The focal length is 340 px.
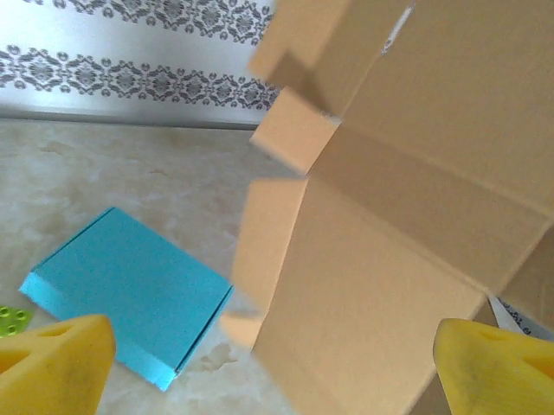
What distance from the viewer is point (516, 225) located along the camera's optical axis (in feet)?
0.586

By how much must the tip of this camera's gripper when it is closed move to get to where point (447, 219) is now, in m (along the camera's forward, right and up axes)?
(0.107, 0.103, 0.029)

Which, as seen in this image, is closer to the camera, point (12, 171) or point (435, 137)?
point (435, 137)

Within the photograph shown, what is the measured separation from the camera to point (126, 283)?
15.80 inches

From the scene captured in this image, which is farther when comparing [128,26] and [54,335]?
[128,26]

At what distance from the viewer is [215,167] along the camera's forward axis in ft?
2.042

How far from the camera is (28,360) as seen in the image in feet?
0.220

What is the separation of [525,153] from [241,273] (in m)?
0.228

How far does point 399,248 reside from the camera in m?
0.218

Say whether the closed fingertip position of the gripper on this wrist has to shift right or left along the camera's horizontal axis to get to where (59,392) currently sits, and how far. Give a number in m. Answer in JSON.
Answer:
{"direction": "left", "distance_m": 0.046}

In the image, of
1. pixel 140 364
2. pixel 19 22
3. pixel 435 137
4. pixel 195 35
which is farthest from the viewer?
pixel 195 35

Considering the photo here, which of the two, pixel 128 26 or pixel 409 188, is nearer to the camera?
pixel 409 188

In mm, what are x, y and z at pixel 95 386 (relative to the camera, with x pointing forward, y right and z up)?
(86, -45, -45)

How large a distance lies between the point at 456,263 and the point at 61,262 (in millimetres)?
398

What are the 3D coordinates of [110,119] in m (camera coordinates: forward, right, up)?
(0.606, -0.288, 0.162)

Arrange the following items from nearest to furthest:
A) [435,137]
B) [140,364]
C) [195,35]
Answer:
[435,137]
[140,364]
[195,35]

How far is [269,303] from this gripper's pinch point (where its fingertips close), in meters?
0.206

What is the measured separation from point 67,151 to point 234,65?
321 millimetres

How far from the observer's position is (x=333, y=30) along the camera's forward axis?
0.258 m

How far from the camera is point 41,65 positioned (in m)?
0.504

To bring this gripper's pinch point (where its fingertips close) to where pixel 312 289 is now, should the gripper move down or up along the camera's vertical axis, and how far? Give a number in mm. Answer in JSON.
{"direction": "down", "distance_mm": 27}

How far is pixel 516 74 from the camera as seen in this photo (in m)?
0.182

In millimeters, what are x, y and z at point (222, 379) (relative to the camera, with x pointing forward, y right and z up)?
(402, -58, -200)

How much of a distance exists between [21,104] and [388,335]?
0.621 meters

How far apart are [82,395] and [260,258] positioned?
0.219 m

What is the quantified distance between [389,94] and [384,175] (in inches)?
2.14

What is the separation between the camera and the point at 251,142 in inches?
27.82
